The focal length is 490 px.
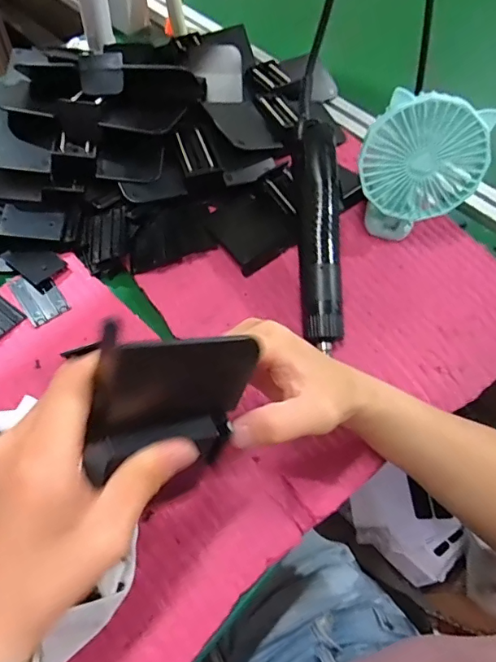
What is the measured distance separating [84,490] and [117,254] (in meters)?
0.273

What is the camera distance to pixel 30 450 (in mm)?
186

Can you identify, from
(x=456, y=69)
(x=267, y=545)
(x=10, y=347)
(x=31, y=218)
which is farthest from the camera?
(x=456, y=69)

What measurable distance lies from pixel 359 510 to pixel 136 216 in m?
0.787

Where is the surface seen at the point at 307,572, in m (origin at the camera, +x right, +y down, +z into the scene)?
(0.063, 0.263, 0.542)

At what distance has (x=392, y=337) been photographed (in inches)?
17.22

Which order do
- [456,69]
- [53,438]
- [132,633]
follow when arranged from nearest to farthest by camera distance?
[53,438], [132,633], [456,69]

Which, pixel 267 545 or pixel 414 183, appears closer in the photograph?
pixel 267 545

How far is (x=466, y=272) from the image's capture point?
1.596ft

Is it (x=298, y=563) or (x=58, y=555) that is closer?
(x=58, y=555)

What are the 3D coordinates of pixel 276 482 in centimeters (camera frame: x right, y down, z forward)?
(2.0, 11.2, 36.6)

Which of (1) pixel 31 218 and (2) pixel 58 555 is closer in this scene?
(2) pixel 58 555

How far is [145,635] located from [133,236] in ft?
1.039

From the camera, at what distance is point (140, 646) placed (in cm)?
30.8

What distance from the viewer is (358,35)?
1.292 m

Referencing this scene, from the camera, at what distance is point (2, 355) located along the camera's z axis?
397mm

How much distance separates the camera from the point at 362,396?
0.310 m

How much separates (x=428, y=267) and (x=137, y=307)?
0.916 ft

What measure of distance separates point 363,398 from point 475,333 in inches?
7.64

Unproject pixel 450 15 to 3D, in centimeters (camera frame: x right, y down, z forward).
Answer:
(43.3, -68.1, 111.2)

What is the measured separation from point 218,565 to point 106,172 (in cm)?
34.5

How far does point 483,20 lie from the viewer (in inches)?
41.94

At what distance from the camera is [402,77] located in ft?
4.134
